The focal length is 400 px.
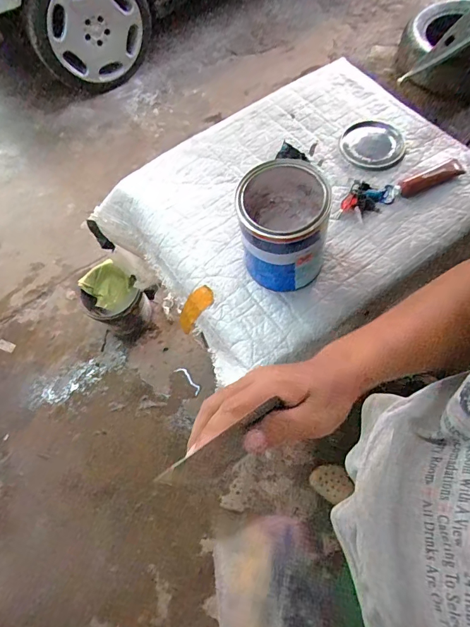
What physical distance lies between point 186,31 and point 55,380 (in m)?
2.096

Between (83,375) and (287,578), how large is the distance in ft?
4.605

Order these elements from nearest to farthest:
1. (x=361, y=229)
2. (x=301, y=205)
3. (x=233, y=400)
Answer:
(x=233, y=400)
(x=301, y=205)
(x=361, y=229)

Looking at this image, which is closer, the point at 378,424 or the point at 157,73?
the point at 378,424

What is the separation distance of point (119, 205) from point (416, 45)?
1896 mm

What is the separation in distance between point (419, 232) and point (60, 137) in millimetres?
2169

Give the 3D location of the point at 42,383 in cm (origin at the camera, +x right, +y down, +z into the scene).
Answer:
(-75.4, 27.6, 158.7)

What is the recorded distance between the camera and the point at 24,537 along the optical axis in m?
1.392

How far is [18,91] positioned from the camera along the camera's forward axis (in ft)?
7.604

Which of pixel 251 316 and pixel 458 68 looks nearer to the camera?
pixel 251 316

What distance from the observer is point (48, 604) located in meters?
1.292

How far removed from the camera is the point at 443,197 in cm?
89.7

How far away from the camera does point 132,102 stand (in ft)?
7.699

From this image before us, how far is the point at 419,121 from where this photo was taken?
1.012 m

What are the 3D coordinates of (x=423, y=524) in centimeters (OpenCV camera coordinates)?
(16.0, 18.0, 34.4)

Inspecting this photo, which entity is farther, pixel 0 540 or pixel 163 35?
pixel 163 35

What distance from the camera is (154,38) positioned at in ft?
7.565

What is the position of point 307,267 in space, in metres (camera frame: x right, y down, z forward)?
(0.140, -0.089, 0.779)

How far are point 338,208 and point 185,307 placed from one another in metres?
0.411

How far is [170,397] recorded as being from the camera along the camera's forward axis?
5.022ft

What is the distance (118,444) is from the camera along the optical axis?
1.501 meters

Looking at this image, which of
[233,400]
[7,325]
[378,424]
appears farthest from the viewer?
[7,325]

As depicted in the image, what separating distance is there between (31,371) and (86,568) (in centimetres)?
76.9
